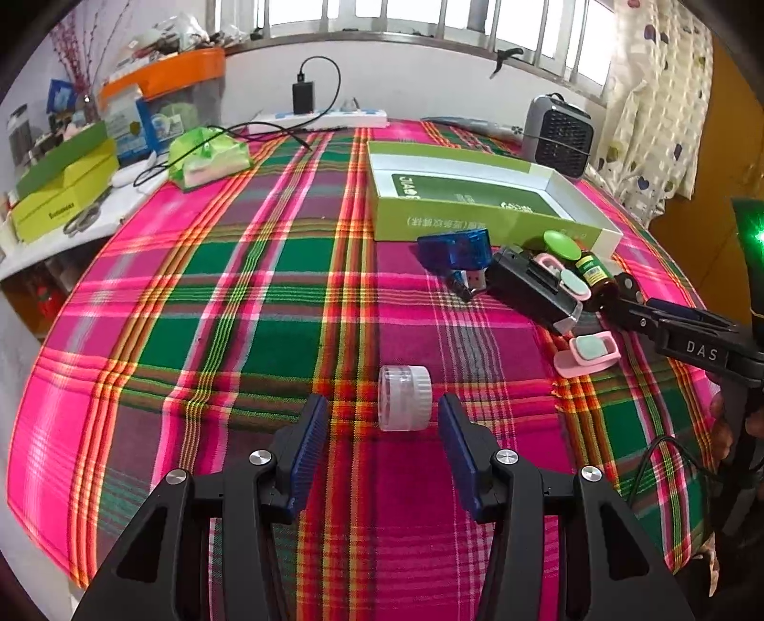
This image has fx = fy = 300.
Operator: Tell me if the white cap would slide into a 0.041 m opening without touching the sides.
A. Yes
B. No
Robot: A
Operator: From this vantage point, how far off is the white cap?
A. 0.04 m
B. 0.06 m
C. 0.02 m
D. 0.11 m
Robot: D
